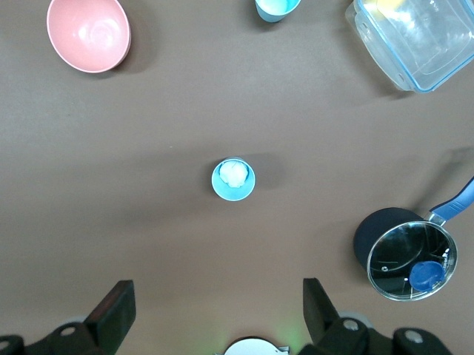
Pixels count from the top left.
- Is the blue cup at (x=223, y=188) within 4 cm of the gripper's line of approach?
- yes
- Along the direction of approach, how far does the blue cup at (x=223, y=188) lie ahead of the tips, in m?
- Roughly 0.398 m.
